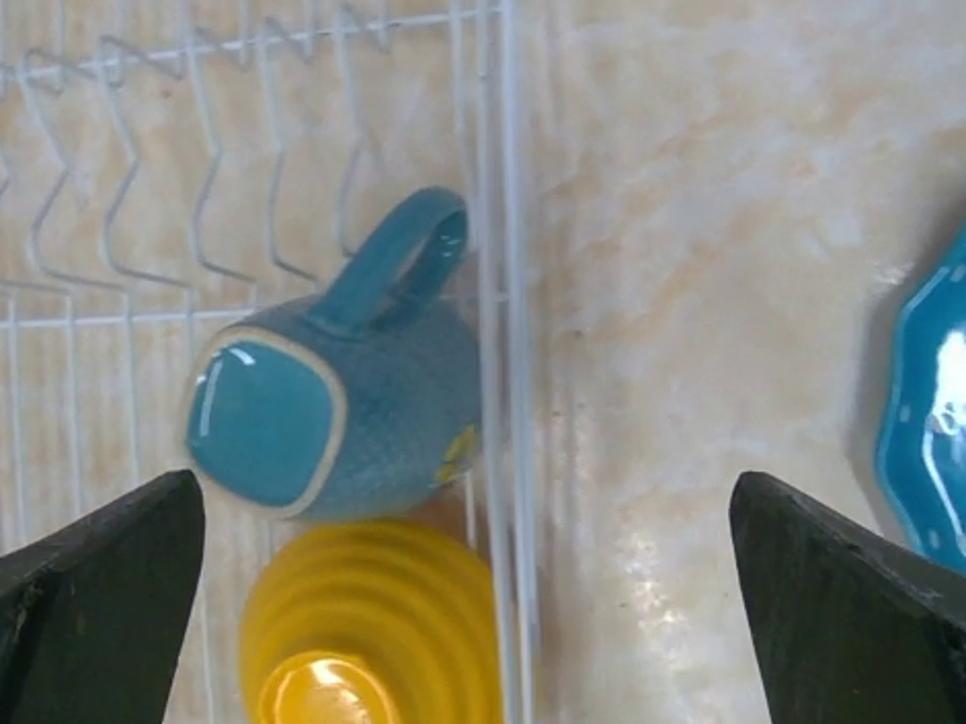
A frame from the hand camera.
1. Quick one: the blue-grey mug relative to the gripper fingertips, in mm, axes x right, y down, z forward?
[-38, -14, 90]
